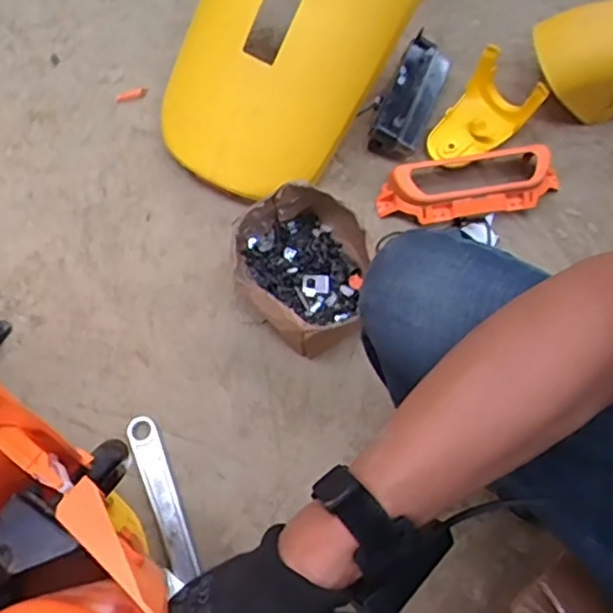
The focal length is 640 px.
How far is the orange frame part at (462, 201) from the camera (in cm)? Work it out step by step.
Edges: (374, 203), (556, 175)
Real size ≈ 26.9 cm
Size in the image = √((556 − 374)² + (203 − 175)²) = 184 px
Depth = focal length × real size ÷ size in the image = 640 × 26.9 ÷ 184 = 93.6 cm
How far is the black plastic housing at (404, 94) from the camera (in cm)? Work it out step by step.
Edges: (431, 41), (384, 156)
Real size ≈ 19.2 cm
Size in the image = √((431 − 384)² + (156 − 41)²) = 124 px
Depth = focal length × real size ÷ size in the image = 640 × 19.2 ÷ 124 = 99.1 cm
